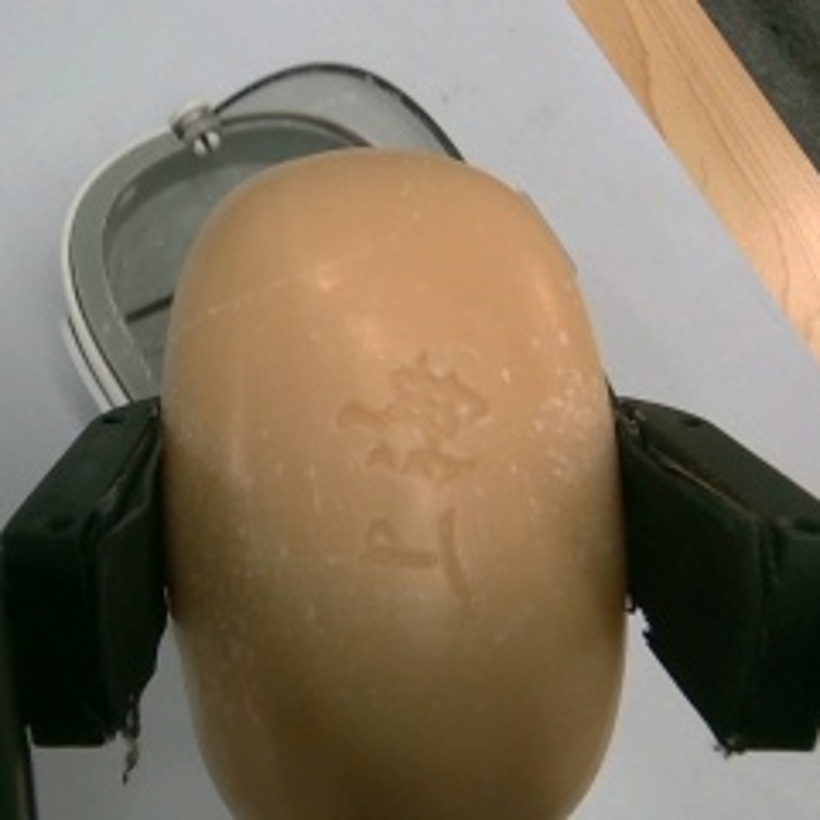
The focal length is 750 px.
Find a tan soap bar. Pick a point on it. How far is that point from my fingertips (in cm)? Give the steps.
Where the fingertips would meet: pixel (389, 452), depth: about 11.2 cm
Tan soap bar: pixel (394, 514), depth: about 7.5 cm
Forward = object depth - fingertip depth = 7.5 - 11.2 = -3.7 cm
Right of the fingertips: about -0.2 cm
Down from the fingertips: about 0.4 cm
Distance = sqrt(forward^2 + right^2 + down^2) = sqrt((-3.7)^2 + (-0.2)^2 + 0.4^2) = 3.7 cm
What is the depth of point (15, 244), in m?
0.193
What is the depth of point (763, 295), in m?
0.223
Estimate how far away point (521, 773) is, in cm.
7.7
